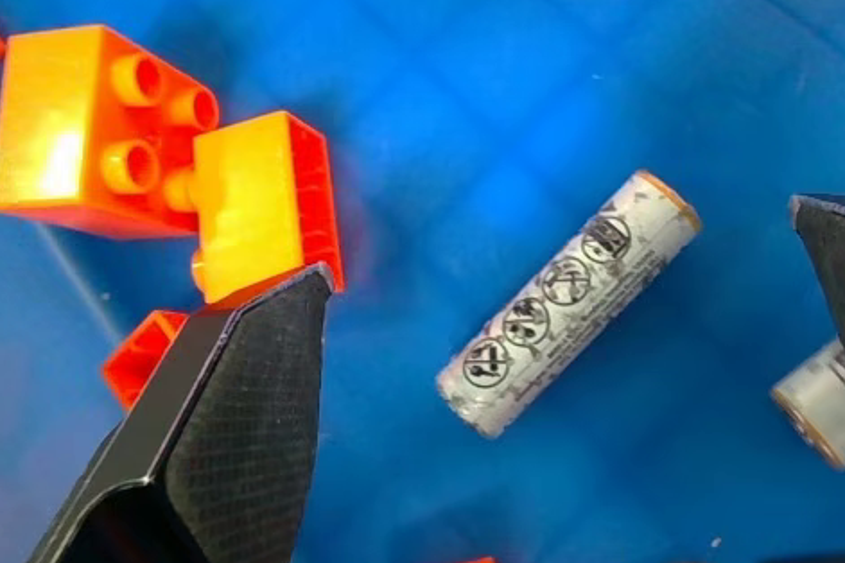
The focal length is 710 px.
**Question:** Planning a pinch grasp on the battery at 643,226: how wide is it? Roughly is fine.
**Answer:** Best guess: 14 millimetres.

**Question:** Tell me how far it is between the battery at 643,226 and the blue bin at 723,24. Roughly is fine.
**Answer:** It's about 44 millimetres.

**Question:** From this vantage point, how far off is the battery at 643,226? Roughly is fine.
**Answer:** 119 millimetres from the camera.

